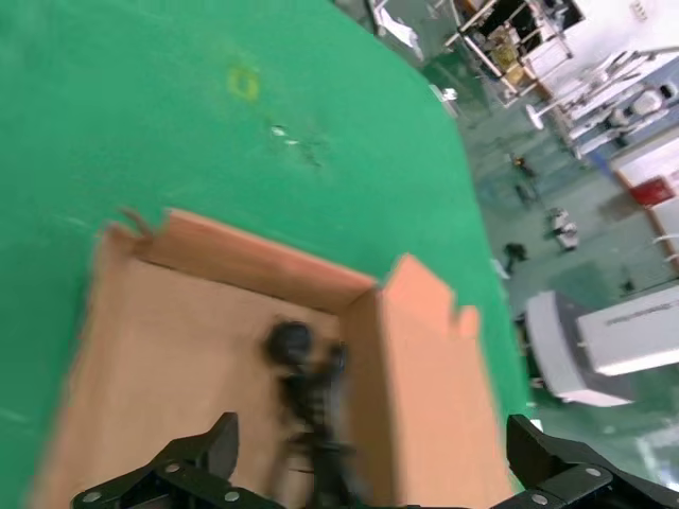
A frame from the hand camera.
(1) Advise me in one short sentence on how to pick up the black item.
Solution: Grip it gently around a solid part and lift it slowly so it doesn't catch on the sides around it.
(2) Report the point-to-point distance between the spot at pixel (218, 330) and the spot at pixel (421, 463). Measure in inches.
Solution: Looks like 7 inches.
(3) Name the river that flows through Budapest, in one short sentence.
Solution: The Danube flows through Budapest.
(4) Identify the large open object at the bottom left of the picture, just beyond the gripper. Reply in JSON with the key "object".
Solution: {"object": "cardboard box"}
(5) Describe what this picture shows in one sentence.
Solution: A black gripper is above an open cardboard box holding a blurry black object on a green surface, with a cluttered workspace and green floor in the background.
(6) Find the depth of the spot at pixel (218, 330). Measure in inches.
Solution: I'd estimate 12 inches.
